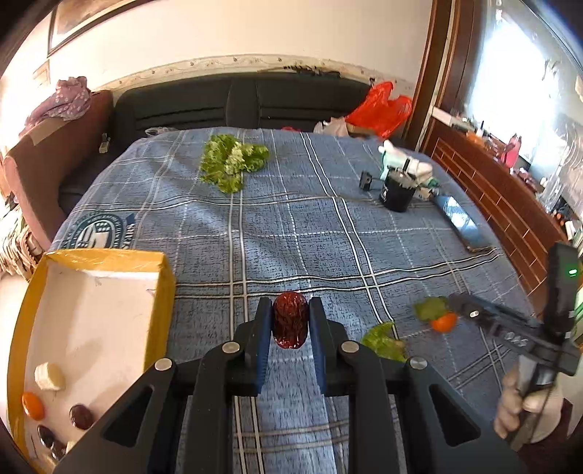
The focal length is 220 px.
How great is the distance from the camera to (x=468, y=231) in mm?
330

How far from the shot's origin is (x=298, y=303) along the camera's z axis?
4.41 inches

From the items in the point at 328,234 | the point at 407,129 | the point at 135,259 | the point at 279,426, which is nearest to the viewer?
the point at 279,426

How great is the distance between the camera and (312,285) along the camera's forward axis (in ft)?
0.791

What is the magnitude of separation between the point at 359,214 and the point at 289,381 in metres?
0.252

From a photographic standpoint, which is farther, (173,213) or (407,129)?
(407,129)

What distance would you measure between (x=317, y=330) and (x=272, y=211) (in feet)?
0.816

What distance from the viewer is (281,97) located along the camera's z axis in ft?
3.739

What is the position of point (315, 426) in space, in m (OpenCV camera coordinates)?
(0.022, 0.157, 0.147)

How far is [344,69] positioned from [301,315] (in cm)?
170.4

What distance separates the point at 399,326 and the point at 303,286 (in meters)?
0.120

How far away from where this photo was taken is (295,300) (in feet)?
0.370

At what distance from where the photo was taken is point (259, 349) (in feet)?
0.259

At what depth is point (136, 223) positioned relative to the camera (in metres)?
0.279

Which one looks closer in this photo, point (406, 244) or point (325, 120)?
point (406, 244)

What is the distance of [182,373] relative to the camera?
6.4 cm

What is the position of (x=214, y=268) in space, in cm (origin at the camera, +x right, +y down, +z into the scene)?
(-8.9, 2.7, 25.0)
